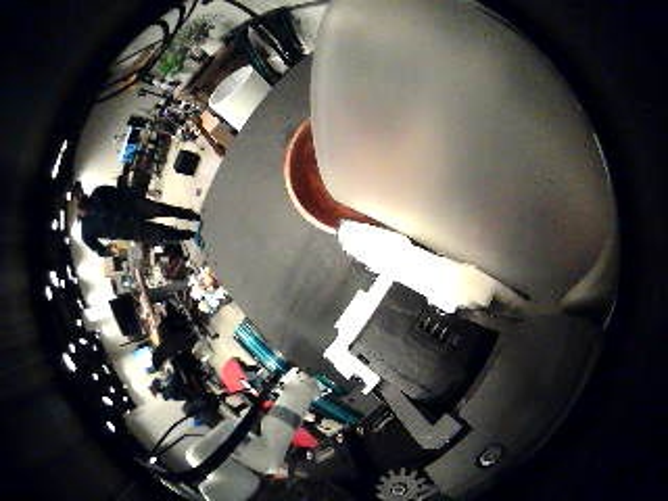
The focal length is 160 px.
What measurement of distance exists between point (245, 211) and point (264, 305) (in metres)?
0.220

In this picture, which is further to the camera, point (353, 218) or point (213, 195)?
point (213, 195)

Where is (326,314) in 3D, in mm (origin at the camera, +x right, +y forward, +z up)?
(-16, 293, -128)

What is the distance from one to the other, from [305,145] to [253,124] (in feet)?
0.906

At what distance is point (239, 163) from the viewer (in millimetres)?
340

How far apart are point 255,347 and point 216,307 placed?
41.21 inches

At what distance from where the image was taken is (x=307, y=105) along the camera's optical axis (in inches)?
11.15

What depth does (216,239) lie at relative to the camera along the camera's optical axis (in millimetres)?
372

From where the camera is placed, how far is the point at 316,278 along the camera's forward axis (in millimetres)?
295

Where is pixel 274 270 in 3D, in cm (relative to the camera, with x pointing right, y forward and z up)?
(-12.6, 32.1, -4.8)

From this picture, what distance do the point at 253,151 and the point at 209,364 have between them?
146.95 inches

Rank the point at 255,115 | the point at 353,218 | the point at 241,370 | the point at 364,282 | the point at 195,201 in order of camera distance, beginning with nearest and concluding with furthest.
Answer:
the point at 353,218, the point at 364,282, the point at 255,115, the point at 241,370, the point at 195,201

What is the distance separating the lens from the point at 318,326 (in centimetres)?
30.0

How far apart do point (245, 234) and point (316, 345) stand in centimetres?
29.1

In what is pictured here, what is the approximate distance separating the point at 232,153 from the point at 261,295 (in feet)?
1.243

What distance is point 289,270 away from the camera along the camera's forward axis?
31.0cm

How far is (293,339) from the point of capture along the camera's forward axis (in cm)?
31.9

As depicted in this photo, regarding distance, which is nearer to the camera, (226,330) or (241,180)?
(241,180)

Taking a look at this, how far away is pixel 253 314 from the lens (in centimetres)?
34.7

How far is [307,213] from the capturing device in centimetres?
18.1

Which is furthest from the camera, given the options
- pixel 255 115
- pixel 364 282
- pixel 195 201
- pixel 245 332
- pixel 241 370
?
pixel 195 201

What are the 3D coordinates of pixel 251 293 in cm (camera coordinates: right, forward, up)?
(-19.6, 34.4, -10.8)

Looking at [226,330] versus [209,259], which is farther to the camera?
[226,330]
